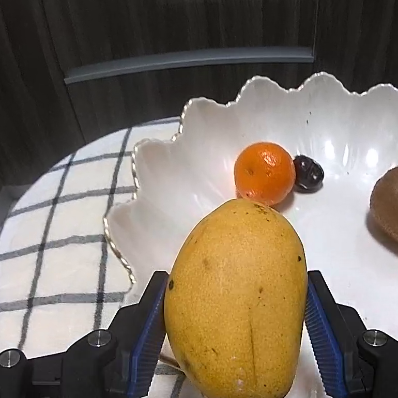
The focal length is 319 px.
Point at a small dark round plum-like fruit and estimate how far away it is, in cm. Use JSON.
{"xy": [307, 172], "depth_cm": 24.6}
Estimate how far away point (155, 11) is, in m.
0.567
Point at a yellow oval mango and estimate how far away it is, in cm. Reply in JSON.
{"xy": [235, 307], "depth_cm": 9.1}
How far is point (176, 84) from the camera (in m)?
0.692
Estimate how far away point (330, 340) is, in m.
0.076
